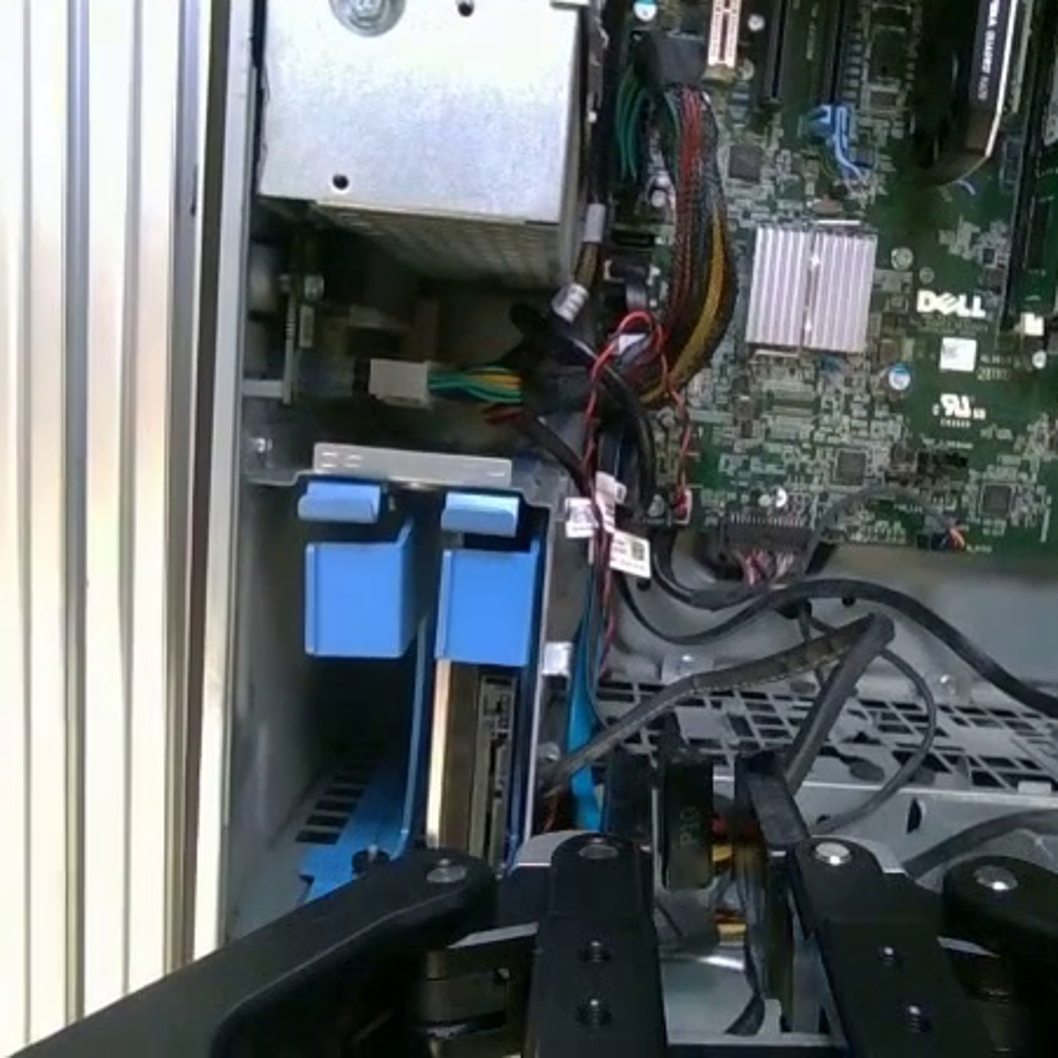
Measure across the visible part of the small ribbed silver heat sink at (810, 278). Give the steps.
Actual size ≈ 4.4 cm
Edge pixels: (805, 349), (815, 223)
Size in pixels = √((815 − 805)² + (349 − 223)²) = 126 px
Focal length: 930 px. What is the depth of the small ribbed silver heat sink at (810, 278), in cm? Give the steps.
Distance from the camera = focal length × actual size ÷ size in pixels = 930 × 4.4 ÷ 126 = 32.5 cm
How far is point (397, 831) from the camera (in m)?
0.264
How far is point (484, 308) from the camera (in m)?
0.325
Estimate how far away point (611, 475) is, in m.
0.299
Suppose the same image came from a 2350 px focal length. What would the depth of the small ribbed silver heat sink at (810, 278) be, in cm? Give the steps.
Distance from the camera = focal length × actual size ÷ size in pixels = 2350 × 4.4 ÷ 126 = 82.1 cm
